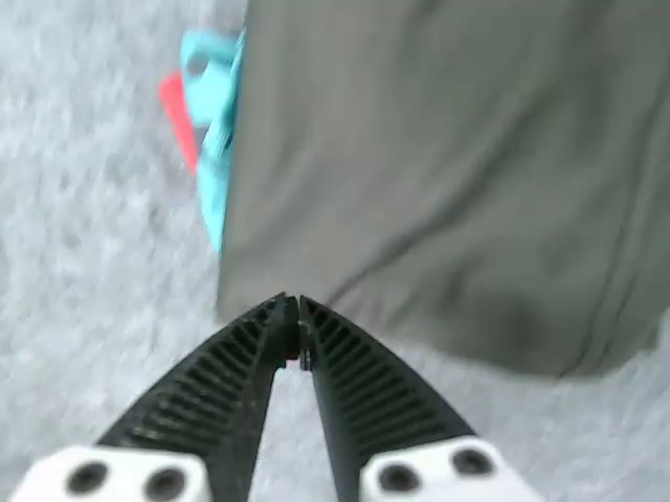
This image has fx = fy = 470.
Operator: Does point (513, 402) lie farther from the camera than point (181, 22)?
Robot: yep
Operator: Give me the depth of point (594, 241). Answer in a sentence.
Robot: It's roughly 223 millimeters from the lens.
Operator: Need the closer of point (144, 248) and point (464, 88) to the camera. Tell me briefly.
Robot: Going with point (464, 88).
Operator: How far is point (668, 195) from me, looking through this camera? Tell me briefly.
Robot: 217 millimeters or so.
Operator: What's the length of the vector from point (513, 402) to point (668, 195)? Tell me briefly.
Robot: 126 millimeters
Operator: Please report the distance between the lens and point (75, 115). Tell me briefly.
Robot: About 233 millimeters from the camera.
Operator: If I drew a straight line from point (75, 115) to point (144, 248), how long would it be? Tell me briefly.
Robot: Close to 72 millimeters.
